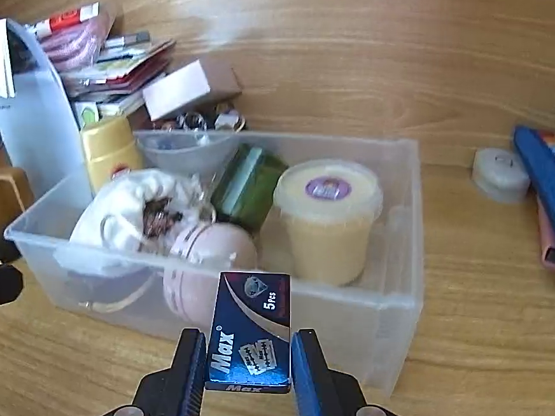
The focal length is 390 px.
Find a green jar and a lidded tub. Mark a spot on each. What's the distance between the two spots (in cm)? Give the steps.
Green jar: pixel (248, 189), depth ≈ 26.4 cm
Lidded tub: pixel (328, 212), depth ≈ 22.5 cm
Gap across the image ≈ 4.9 cm
Depth gap = 26.4 - 22.5 = 3.9 cm
Straight-line distance = √(gap across the image² + depth gap²) = √(4.9² + 3.9²) = 6.3 cm
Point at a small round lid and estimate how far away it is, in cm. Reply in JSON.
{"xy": [499, 167], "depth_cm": 32.1}
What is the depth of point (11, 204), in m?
0.31
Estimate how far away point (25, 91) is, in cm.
32.7
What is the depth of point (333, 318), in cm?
17.2
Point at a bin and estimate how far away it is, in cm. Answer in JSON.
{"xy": [385, 326], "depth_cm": 16.3}
